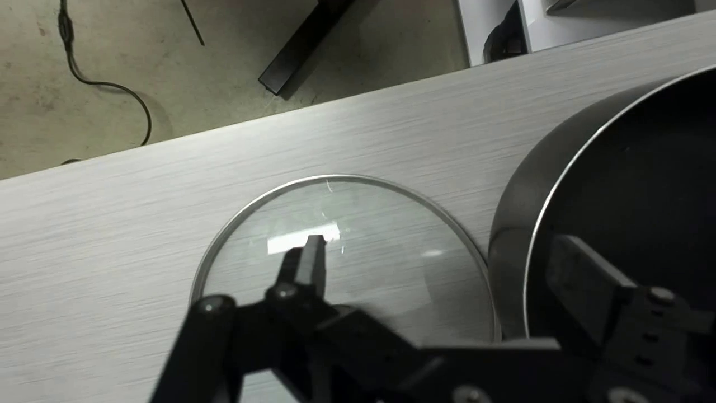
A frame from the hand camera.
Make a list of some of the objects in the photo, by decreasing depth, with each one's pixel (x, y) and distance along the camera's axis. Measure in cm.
black cable: [65, 27], 119.4 cm
black metal leg: [297, 49], 111.6 cm
glass pot lid: [392, 254], 32.6 cm
black cooking pot: [631, 174], 28.2 cm

